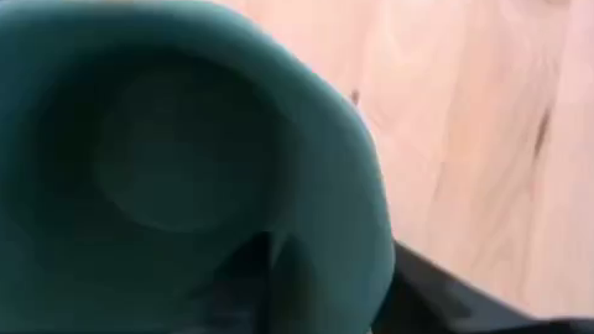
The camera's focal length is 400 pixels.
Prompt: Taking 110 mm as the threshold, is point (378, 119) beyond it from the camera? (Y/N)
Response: Y

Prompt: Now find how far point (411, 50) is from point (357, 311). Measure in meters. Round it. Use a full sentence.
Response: A straight line from point (357, 311) to point (411, 50) would be 0.15 m long.

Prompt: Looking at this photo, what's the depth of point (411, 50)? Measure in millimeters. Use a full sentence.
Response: Point (411, 50) sits 198 mm from the camera.

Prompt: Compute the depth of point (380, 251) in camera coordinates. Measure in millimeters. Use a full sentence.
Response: In camera coordinates, point (380, 251) has a depth of 74 mm.

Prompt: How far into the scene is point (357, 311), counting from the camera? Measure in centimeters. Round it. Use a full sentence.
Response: The estimated depth of point (357, 311) from the camera is 8 cm.

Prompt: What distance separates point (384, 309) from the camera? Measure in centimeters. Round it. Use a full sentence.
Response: The camera sees point (384, 309) at a depth of 8 cm.

